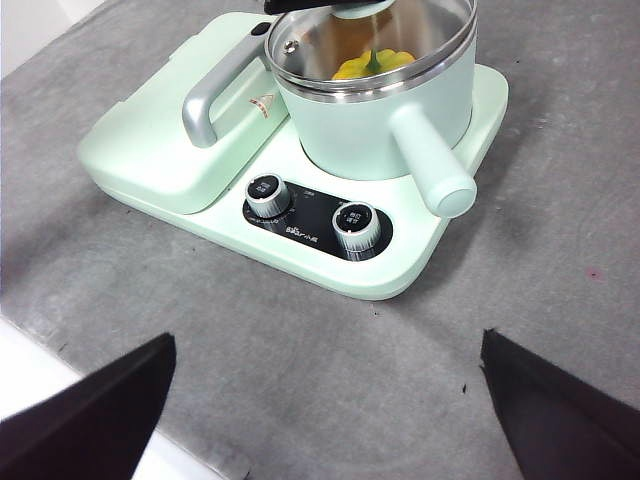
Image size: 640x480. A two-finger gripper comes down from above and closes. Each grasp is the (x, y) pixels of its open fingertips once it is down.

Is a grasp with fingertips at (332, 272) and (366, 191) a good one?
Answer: No

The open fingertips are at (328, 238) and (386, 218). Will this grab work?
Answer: Yes

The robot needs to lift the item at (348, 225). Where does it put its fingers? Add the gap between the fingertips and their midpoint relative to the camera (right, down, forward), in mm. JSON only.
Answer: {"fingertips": [[327, 243], [386, 216]], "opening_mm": 49, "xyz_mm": [22, -7, 334]}

